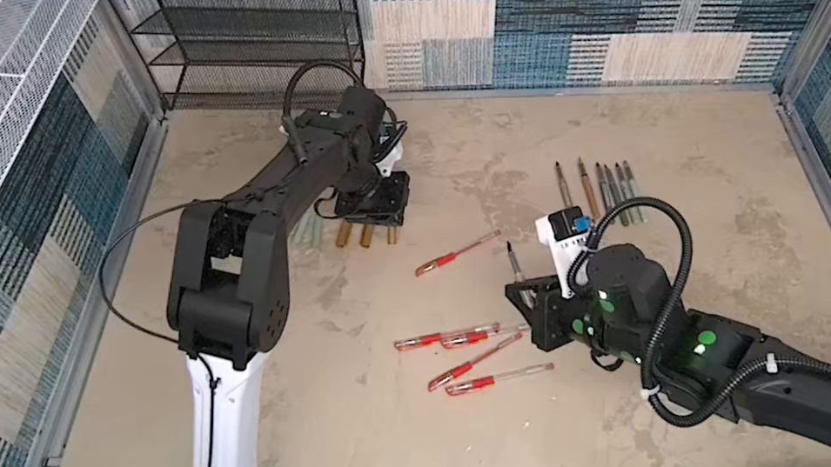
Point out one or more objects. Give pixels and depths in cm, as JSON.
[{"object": "red gel pen", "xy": [443, 341], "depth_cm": 92.1}, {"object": "red gel pen diagonal", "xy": [461, 369], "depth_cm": 89.7}]
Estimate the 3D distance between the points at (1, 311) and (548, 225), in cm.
69.6
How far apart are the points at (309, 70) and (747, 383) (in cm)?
65.5
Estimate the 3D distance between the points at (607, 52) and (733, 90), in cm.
26.2
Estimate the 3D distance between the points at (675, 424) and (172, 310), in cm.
45.4
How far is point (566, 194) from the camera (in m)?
1.074
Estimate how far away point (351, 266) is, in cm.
100.2
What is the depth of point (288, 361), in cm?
91.3
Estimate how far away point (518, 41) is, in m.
1.185
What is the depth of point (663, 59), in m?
1.223
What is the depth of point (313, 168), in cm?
68.9
